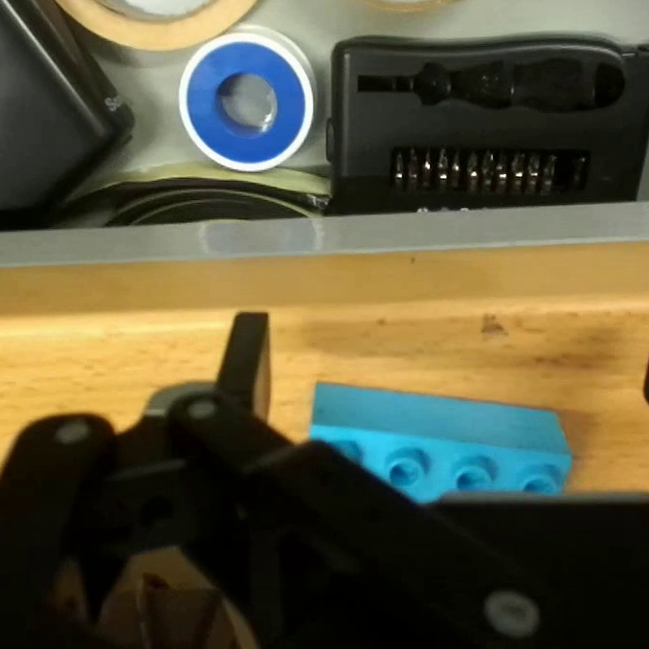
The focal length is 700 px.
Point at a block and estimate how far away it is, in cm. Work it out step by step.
Position in the image: (436, 444)
Endpoints: (309, 434), (569, 466)
Apparent span = √((569 − 309)² + (466 − 434)²) = 262 px
Real span ≈ 6.9 cm
Depth = focal length × real span / apparent span = 700 × 6.9 / 262 = 18.4 cm
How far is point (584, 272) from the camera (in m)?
0.199
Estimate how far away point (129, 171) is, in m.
0.327
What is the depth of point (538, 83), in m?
0.300
